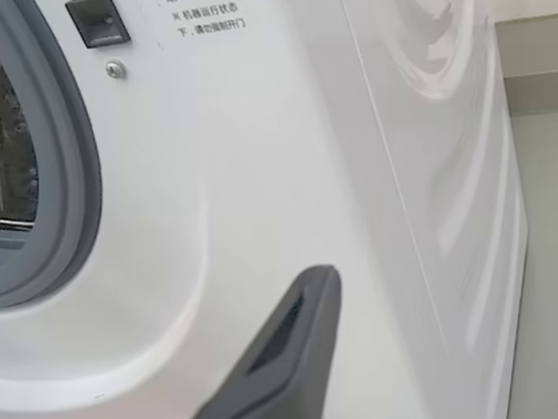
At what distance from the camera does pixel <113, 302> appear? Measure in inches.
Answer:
17.8 in
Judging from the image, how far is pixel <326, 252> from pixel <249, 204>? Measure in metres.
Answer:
0.044 m
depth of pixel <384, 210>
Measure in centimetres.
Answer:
34.6 cm
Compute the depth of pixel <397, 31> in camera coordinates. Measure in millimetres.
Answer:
379 mm
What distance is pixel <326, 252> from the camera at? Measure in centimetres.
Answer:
33.4 cm
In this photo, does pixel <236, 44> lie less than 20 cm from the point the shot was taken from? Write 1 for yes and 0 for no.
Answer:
0
